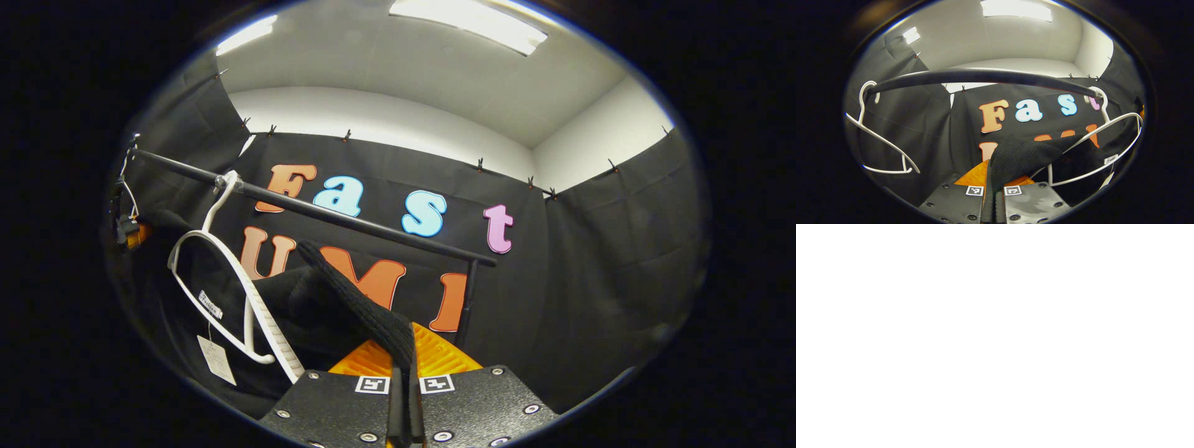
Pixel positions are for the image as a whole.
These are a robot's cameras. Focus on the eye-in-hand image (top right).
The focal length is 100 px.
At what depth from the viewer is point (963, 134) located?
0.863 meters

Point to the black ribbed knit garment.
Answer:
(1026, 155)

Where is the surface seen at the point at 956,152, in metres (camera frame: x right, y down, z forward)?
(-0.341, 0.393, 0.786)

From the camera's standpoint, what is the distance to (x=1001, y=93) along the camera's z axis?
39.86 inches

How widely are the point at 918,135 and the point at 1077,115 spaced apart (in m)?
1.255

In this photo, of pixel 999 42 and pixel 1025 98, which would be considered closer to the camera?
pixel 1025 98

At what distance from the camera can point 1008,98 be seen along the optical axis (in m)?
0.952

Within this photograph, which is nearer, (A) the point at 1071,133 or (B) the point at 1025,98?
(A) the point at 1071,133

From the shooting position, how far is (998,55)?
173.3cm

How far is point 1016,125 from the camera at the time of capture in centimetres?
75.6

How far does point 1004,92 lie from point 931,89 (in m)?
0.750

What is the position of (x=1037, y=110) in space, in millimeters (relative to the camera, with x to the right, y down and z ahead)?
(357, -27, 790)

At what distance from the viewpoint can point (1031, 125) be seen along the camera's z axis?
72.4cm

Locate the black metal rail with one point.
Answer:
(982, 76)

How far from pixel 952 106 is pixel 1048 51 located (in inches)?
90.25

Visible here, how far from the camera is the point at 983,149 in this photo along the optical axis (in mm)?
719

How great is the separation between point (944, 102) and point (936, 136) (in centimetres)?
45.1

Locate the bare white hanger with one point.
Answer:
[882,138]

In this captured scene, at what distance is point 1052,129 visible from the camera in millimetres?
651

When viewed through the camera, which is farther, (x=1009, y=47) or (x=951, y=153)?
(x=1009, y=47)
